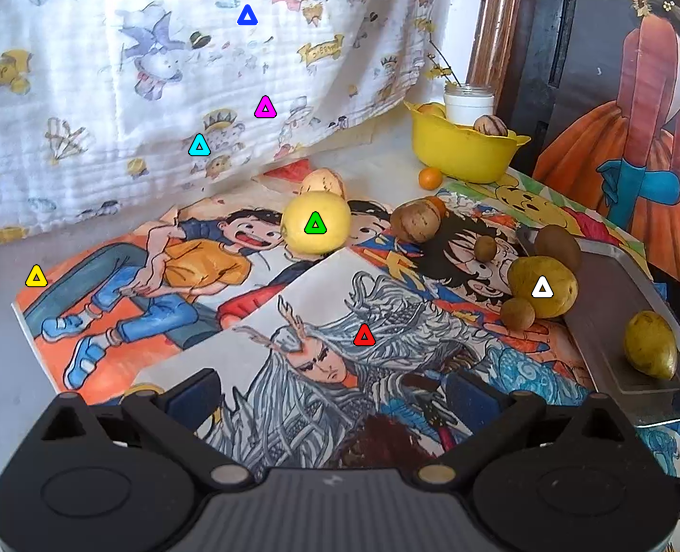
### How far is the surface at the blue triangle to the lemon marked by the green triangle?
approximately 18.7 cm

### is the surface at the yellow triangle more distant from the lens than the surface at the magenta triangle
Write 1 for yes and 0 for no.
0

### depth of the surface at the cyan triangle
approximately 25.6 cm

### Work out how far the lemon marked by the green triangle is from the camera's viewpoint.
approximately 27.9 cm

